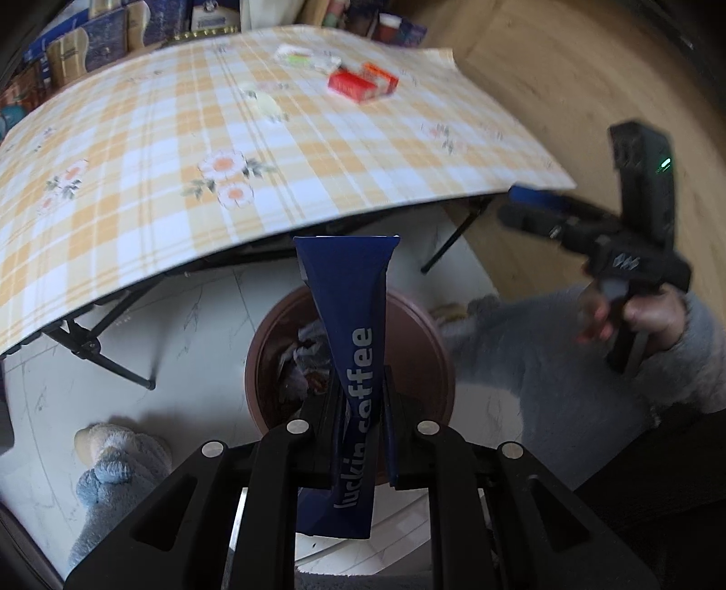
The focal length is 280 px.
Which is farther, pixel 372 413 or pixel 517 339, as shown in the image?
pixel 517 339

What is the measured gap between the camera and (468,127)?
1.204 ft

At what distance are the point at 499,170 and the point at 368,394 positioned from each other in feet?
1.229

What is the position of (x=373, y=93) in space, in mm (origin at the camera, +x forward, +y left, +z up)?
(292, -17, 273)

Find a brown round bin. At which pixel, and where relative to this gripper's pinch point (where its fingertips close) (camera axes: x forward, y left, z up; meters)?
(436, 354), offset (0.234, -0.102, -0.037)

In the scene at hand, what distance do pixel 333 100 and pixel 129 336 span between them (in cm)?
66.3

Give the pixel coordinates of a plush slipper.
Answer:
(118,459)

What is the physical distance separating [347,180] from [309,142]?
0.060 m

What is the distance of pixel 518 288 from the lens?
2.778ft

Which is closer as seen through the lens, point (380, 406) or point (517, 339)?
point (380, 406)

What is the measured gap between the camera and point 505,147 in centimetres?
39.0

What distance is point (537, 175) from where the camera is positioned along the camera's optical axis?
39.1 centimetres

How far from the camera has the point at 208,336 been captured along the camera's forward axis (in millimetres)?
580

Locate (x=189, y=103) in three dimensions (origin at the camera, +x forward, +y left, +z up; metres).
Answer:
(0.206, 0.189, 0.218)

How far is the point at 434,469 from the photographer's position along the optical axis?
0.208 ft

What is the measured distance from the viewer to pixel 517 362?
0.359m

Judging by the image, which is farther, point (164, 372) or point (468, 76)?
point (468, 76)

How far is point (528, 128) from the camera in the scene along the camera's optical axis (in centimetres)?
58.1

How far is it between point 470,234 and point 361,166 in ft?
2.721
